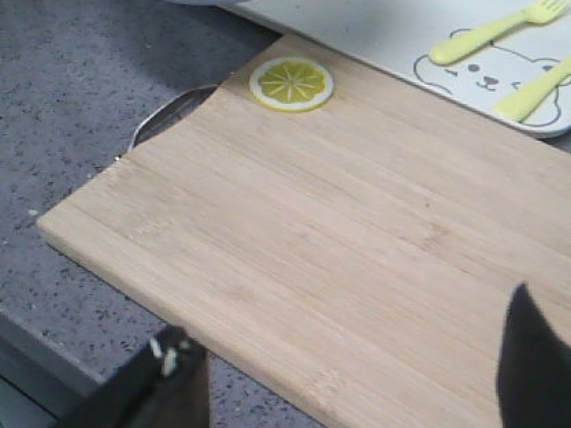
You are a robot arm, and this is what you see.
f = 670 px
Where along the depth axis is the surface at 297,354, counting from the camera? Report lengths in centimeters. Just the number. Answer: 33.0
Between the surface at 85,419 and the surface at 299,100, which is nearer the lens? Answer: surface at 85,419
Need depth of the surface at 345,271 from the camera. Report lengths in centimeters. Just the number. Answer: 36.3
which of the surface at 256,267 and the surface at 108,116 does the camera see from farther away Answer: surface at 108,116
Give me the depth of the surface at 327,163. Report lengths in centimeters. Just the number. Answer: 41.8
Roughly how far is the surface at 345,271 from the surface at 85,419 in the actual scene? Report lengths in centimeters. Just the number. Answer: 28.2
